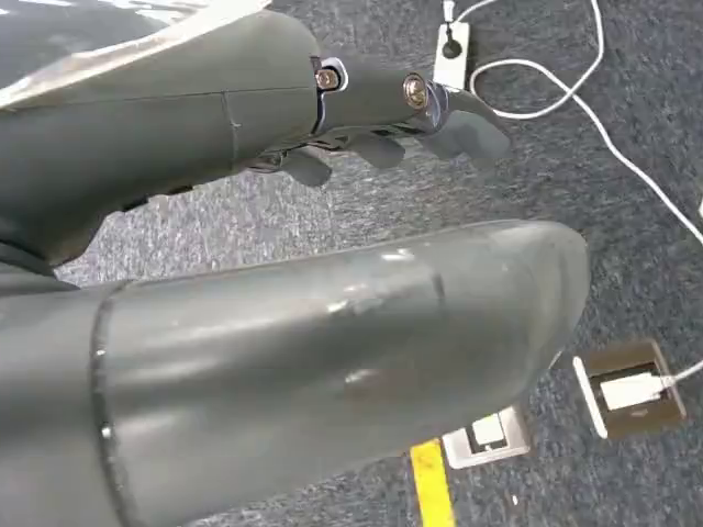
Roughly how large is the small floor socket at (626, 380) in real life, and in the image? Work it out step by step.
Physical span ~ 12.1 cm
Edges: (616, 345), (642, 431)
Apparent span = sqrt((642 - 616)**2 + (431 - 345)**2) = 90 px
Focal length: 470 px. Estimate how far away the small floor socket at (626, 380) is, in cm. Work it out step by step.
Distance = focal length * physical span / apparent span = 470 * 12.1 / 90 = 63.2 cm
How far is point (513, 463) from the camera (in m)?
0.663
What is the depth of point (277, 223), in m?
0.868
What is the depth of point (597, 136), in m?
0.804
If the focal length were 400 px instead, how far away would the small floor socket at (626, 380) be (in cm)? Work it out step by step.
Distance = focal length * physical span / apparent span = 400 * 12.1 / 90 = 53.8 cm
